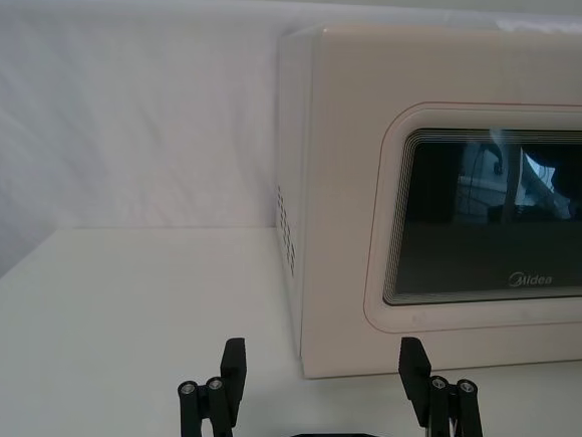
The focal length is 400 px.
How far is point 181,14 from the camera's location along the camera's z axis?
1.519 ft

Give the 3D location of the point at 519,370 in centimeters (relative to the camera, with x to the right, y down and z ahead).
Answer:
(18.4, 12.2, 31.5)

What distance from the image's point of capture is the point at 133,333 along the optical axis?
36.8 cm

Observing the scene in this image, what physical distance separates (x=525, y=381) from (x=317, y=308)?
0.597 feet

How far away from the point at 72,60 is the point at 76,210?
0.651 ft

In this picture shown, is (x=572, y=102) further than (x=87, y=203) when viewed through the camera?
No

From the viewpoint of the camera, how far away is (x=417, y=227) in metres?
0.256

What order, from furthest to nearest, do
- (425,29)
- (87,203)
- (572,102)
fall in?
1. (87,203)
2. (572,102)
3. (425,29)

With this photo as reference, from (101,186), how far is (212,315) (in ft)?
0.894

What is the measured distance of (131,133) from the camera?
51.8 cm

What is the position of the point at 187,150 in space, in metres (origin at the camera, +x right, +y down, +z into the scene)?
(-0.138, -0.091, 0.533)

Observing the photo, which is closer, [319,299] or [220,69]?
[319,299]

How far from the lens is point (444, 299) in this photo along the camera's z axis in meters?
0.284

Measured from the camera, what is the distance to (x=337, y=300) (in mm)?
264

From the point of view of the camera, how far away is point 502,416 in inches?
10.81

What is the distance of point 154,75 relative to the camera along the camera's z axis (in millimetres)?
489

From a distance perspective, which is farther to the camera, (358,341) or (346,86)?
(358,341)

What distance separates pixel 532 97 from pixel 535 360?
0.212m

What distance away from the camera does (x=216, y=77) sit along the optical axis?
49.6 cm

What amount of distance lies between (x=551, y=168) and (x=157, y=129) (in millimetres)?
442

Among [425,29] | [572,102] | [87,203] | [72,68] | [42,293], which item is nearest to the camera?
[425,29]

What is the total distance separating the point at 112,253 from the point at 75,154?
0.469 ft

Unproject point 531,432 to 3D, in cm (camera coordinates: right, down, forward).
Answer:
(16.2, 14.4, 26.3)
